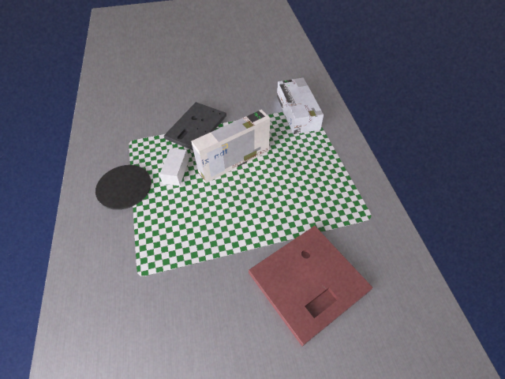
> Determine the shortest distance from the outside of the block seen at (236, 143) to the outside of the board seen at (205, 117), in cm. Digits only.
4.8
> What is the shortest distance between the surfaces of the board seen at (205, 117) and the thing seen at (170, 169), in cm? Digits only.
2.2
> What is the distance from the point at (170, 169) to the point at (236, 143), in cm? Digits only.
12.2
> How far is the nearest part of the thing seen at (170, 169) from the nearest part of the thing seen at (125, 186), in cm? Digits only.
2.0
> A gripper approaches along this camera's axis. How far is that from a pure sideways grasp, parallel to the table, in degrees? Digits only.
54
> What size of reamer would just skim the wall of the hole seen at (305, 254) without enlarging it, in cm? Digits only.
1.4
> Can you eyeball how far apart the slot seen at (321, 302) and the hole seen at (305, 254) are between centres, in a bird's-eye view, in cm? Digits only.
7.2
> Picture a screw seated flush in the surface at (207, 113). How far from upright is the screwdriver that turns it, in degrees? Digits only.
0
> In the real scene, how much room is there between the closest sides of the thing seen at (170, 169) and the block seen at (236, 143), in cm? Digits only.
2.6
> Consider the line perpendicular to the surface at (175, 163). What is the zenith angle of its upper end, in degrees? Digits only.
0
